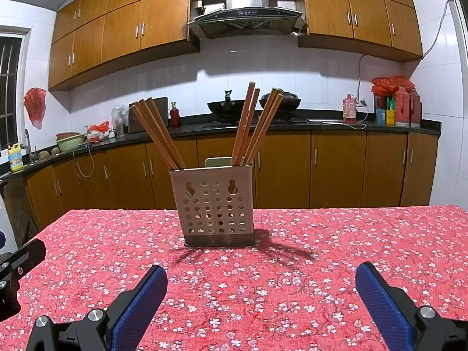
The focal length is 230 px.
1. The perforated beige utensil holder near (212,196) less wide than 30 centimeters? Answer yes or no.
Yes.
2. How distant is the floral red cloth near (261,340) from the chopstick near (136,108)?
Roughly 33.4 centimeters.
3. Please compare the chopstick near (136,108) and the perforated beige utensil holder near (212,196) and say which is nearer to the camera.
The chopstick.
